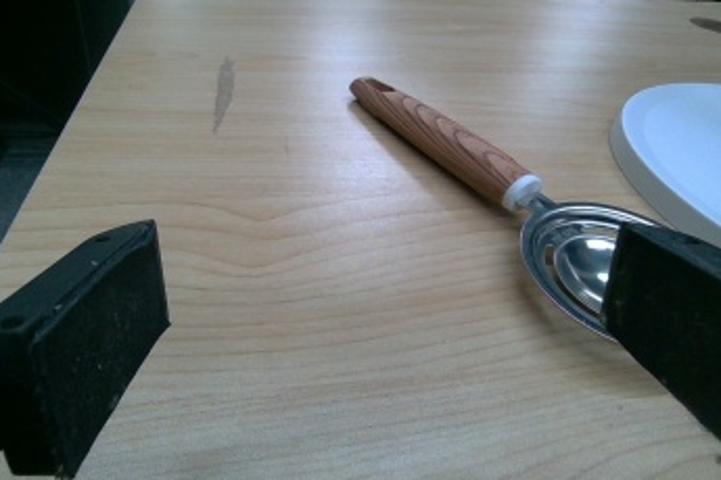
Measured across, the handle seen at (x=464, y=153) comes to 1.9 cm.
